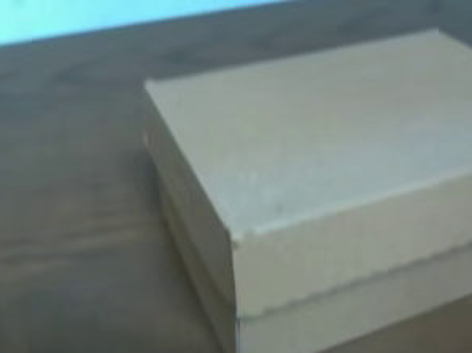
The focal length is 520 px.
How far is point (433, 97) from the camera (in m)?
0.268
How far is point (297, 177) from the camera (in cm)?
21.7
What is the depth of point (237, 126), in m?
0.249
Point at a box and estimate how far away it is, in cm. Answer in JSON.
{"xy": [374, 166], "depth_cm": 22.3}
